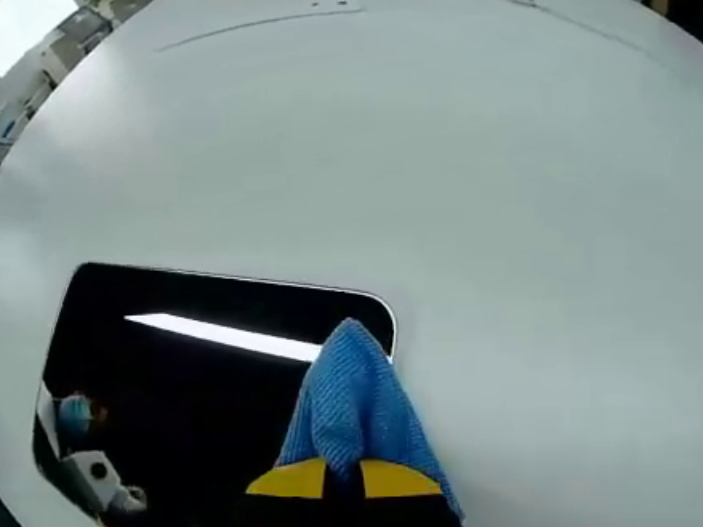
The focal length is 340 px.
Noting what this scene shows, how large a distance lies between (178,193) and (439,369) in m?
0.188

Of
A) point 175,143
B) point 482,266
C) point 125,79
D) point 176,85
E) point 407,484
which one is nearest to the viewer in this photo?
point 407,484

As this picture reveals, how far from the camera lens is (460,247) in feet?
0.518

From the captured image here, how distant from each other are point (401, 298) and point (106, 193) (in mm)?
243

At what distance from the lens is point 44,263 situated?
0.200m

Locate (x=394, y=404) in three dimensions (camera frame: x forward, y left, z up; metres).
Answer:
(0.103, -0.015, -0.046)

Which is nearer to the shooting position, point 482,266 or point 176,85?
point 482,266

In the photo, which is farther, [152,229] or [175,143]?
[175,143]

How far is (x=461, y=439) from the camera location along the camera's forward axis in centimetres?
11.9

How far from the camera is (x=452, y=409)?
0.126m

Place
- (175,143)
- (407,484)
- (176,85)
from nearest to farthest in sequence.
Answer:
(407,484)
(175,143)
(176,85)

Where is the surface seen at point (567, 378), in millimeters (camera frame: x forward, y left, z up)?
(124, -100, -48)

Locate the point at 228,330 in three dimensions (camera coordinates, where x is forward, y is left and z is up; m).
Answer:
(0.148, 0.058, -0.031)

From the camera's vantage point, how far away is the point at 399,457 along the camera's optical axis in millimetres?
98

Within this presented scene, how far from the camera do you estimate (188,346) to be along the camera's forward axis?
0.147 m

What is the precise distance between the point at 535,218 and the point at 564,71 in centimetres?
19.9

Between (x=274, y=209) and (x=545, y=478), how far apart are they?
0.190 metres

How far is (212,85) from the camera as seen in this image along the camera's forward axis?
0.258 metres

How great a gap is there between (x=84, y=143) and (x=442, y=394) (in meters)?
0.410

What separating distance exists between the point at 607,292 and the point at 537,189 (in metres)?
0.069

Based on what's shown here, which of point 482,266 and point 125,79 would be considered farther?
point 125,79

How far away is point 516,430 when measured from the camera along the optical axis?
0.387ft

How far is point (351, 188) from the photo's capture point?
18.0 centimetres
